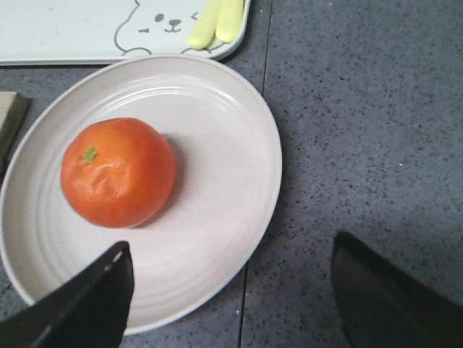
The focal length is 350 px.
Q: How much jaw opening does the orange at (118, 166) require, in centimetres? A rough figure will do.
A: Roughly 7 centimetres
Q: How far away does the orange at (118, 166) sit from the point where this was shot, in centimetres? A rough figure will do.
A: Roughly 20 centimetres
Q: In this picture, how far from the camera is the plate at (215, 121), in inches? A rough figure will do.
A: Roughly 11 inches
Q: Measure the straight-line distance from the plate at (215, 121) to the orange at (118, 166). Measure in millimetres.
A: Roughly 91 millimetres
